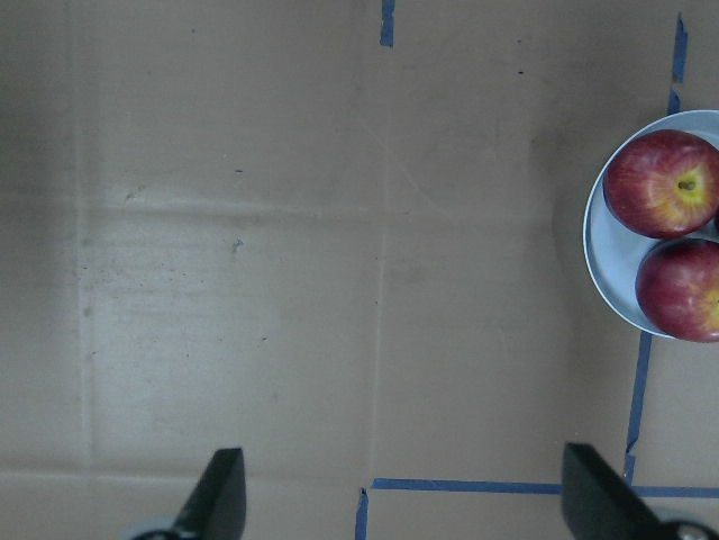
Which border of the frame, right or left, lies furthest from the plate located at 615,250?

Left.

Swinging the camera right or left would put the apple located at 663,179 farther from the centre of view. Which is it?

Left.

